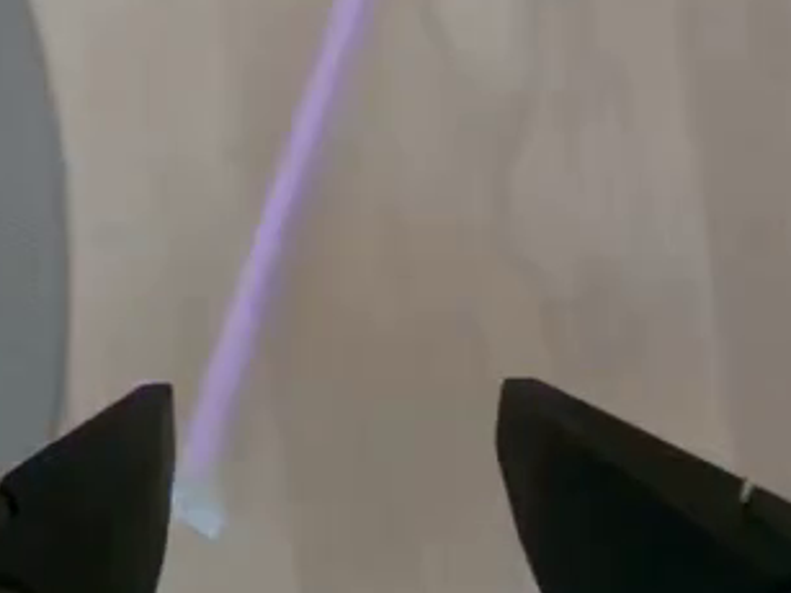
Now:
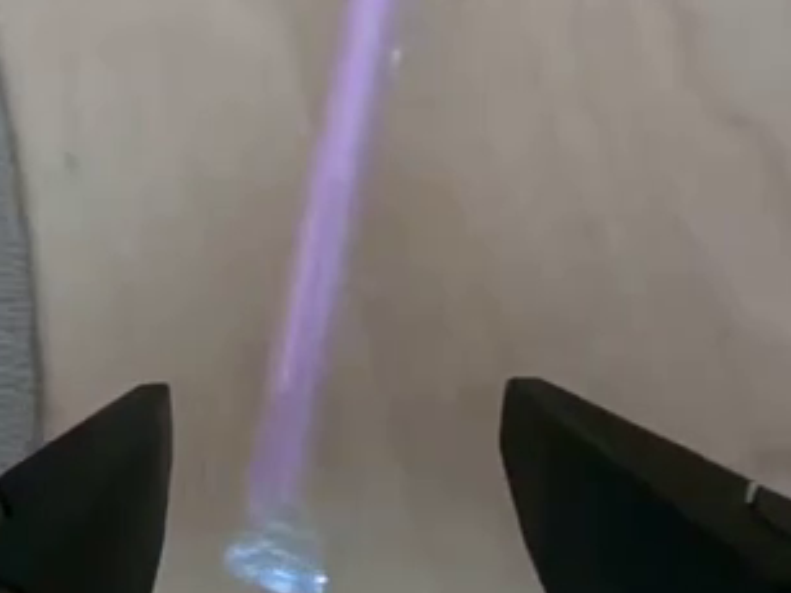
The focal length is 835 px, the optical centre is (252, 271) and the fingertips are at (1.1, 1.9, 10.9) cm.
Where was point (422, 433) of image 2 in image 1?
[307, 421]
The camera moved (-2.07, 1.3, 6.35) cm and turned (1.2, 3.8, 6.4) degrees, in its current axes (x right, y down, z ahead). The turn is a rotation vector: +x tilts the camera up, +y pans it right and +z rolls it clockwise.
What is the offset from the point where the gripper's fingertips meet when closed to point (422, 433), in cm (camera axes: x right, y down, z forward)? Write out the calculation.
In image 1: (307, 421)
Lens distortion: small
Corrected for the turn = (307, 421) rotated by (-1.2, -3.8, -6.4) degrees = (269, 435)
Parallax in x = 269 - 422 = -153 px
Pixels from centre = 269 - 252 = 17 px
Depth = (focal length * move right - pixels from centre * move ahead) / parallax = (835 * (-2.07) - 17 * 6.35) / (-153) = (-1728.45 - 107.95) / (-153) = -1836.4 / (-153) = 12.0 cm
Right of the camera = (x - centre x) * depth / focal length = (422 - 252) * 12.0 / 835 = 2.4 cm
Down from the camera = (y - centre y) * depth / focal length = (433 - 271) * 12.0 / 835 = 2.3 cm
Offset = (right, down, depth) - fingertips = (2.4, 2.3, 12.0) - (1.1, 1.9, 10.9) = (1.3, 0.4, 1.1) cm
If I closed now, would that point be between the fingertips? maybe
